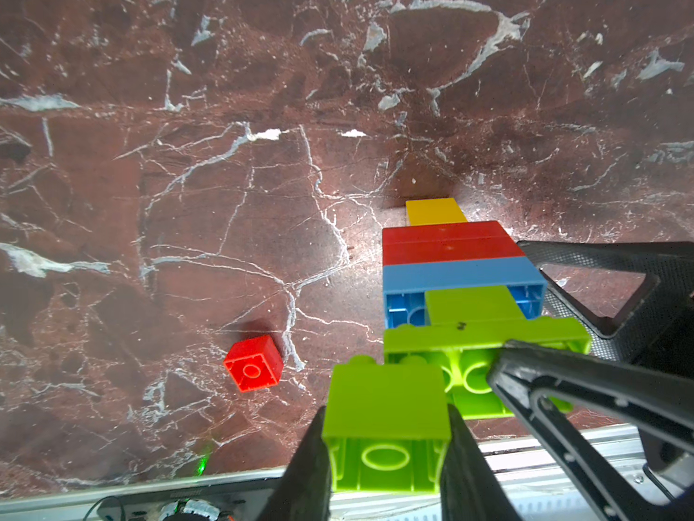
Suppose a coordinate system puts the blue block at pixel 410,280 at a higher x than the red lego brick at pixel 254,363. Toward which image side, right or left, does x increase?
right
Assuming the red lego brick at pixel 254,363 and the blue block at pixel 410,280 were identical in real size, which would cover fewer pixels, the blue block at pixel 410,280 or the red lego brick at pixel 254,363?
the red lego brick
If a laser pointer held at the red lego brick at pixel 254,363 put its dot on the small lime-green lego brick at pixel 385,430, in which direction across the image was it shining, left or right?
right
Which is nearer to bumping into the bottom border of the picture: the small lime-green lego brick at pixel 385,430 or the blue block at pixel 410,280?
the small lime-green lego brick
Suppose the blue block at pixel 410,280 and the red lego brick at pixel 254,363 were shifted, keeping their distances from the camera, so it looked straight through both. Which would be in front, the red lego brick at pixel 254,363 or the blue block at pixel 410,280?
the blue block
